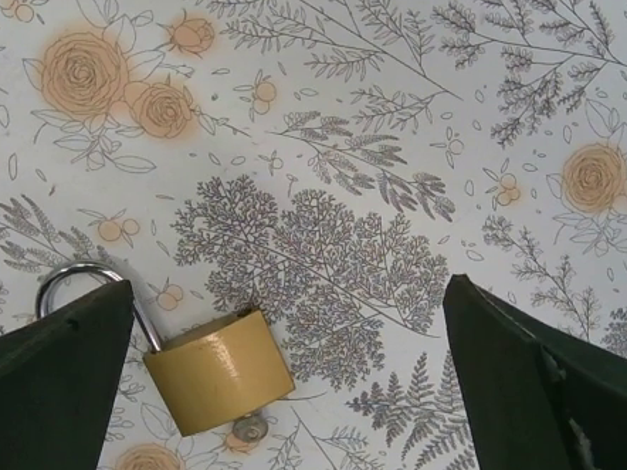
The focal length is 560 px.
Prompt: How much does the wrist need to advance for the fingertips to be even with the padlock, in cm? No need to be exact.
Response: 4

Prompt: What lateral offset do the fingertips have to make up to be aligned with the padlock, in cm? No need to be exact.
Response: 4 left

